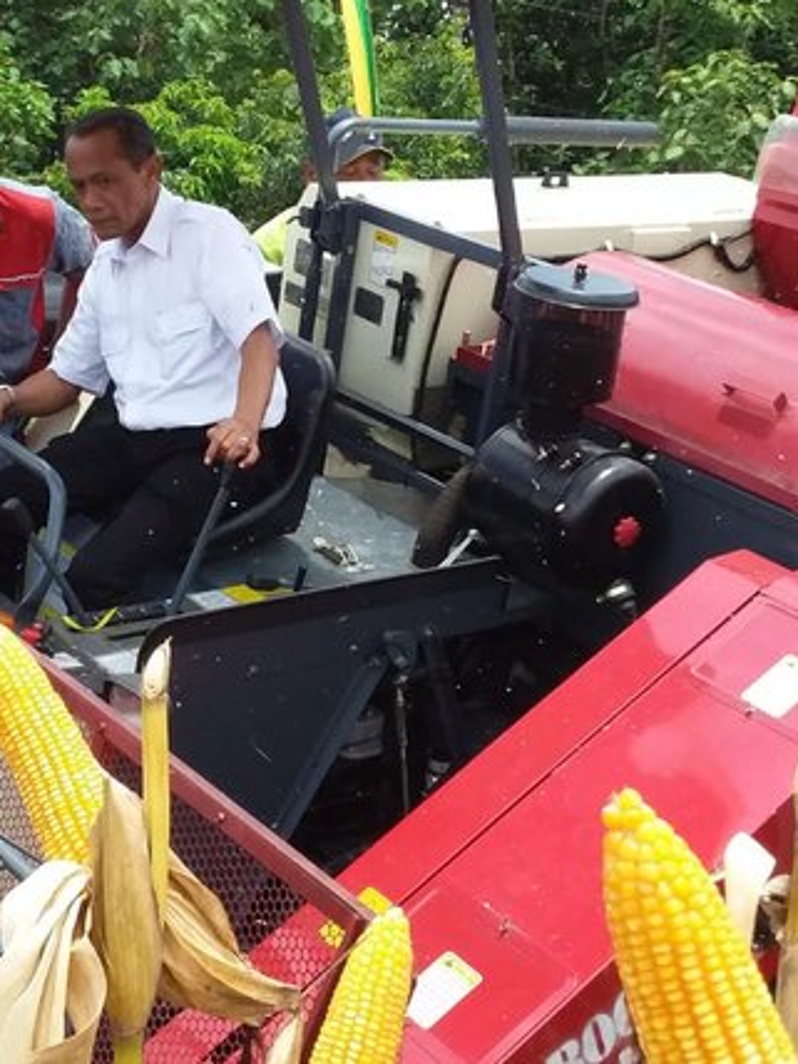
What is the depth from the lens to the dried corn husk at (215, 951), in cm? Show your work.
Opposite edges: (169, 860), (298, 1007)
Physical span parallel to the image plane ≈ 19.7 cm
Apparent span = √((298 − 169)² + (1007 − 860)²) = 196 px
Focal length ≈ 1540 px
Depth = focal length × physical span / apparent span = 1540 × 19.7 / 196 = 154.8 cm
